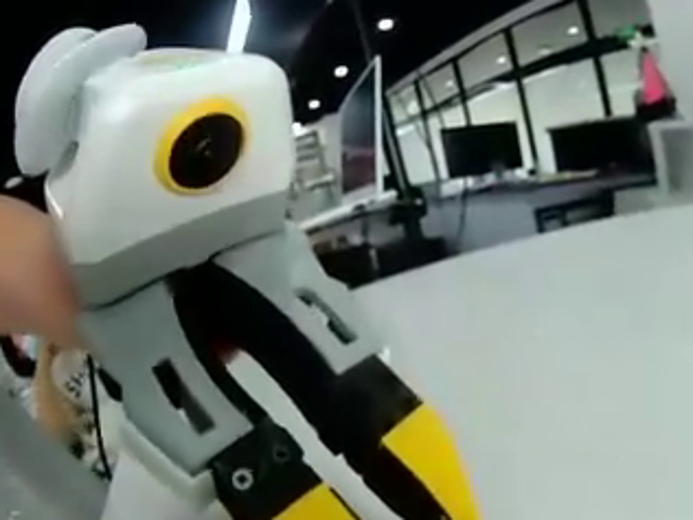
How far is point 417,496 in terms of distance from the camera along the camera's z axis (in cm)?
11.6

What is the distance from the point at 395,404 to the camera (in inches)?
5.01

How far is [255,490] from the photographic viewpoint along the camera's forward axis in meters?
0.101

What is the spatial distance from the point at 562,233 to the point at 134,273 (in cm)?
66.9

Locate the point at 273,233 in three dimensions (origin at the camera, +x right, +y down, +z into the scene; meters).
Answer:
(-0.026, -0.010, 0.162)

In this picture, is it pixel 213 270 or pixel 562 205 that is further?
pixel 562 205

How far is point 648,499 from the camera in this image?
126mm

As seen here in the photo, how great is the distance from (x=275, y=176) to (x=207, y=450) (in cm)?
8.0

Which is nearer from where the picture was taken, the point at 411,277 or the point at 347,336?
the point at 347,336

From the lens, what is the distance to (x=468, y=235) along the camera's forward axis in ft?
6.434

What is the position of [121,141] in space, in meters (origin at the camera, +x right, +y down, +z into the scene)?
(-0.056, -0.032, 0.104)

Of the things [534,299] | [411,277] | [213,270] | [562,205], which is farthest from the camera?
[562,205]

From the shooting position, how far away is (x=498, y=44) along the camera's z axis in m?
3.059

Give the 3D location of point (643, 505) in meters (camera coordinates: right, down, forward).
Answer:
(0.105, 0.084, 0.123)

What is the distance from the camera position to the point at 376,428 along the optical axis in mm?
121

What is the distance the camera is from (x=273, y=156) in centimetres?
13.7

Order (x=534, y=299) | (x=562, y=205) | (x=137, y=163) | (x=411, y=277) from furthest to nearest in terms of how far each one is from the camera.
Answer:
(x=562, y=205)
(x=411, y=277)
(x=534, y=299)
(x=137, y=163)

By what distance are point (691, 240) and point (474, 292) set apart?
0.311 meters

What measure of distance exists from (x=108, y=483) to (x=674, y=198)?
1638 mm

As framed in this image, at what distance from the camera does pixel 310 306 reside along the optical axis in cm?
15.2

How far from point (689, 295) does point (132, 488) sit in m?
0.446

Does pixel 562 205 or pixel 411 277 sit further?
pixel 562 205

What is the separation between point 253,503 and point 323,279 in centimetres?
7.8
